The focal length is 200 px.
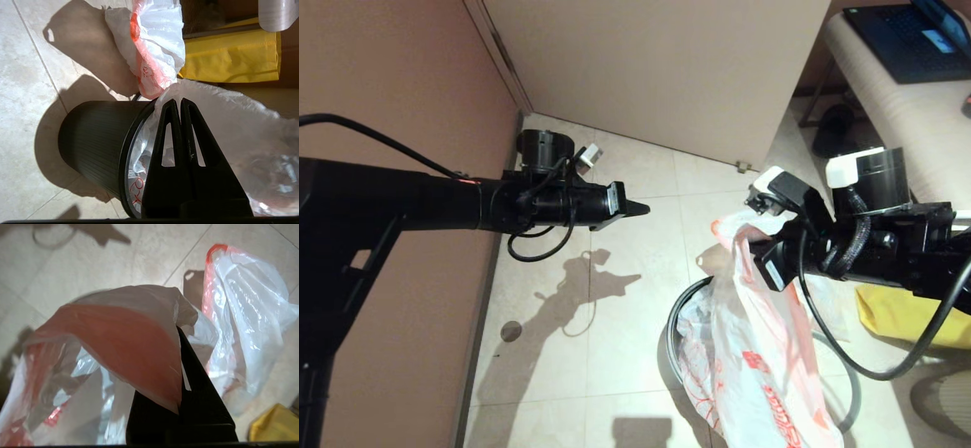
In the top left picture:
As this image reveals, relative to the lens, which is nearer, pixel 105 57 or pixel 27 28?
pixel 27 28

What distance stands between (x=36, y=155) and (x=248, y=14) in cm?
94.9

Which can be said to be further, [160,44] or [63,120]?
[63,120]

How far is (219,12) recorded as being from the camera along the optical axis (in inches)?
35.48

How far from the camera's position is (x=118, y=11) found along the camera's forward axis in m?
0.54

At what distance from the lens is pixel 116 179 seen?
331 millimetres

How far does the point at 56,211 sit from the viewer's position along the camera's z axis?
52.4 centimetres

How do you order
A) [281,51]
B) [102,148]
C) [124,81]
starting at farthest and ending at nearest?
[281,51], [124,81], [102,148]

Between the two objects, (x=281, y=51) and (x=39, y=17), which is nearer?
(x=39, y=17)

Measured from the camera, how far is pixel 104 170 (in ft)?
1.16

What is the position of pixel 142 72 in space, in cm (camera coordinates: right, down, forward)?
(-1.8, -10.7, 55.9)

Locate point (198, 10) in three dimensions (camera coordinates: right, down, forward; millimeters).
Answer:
(219, -452, 893)

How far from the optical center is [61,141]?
0.50 meters

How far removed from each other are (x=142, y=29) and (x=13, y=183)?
421 millimetres

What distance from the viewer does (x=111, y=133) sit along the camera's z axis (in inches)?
13.92

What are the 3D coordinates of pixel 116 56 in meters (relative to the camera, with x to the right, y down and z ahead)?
(-0.099, -0.167, 0.613)

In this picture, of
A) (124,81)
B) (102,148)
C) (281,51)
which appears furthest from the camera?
(281,51)

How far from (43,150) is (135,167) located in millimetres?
277

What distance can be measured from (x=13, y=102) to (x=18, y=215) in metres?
0.25

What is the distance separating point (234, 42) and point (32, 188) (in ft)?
2.29

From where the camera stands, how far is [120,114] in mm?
374

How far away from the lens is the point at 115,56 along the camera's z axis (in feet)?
2.00

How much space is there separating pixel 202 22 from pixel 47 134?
0.73m
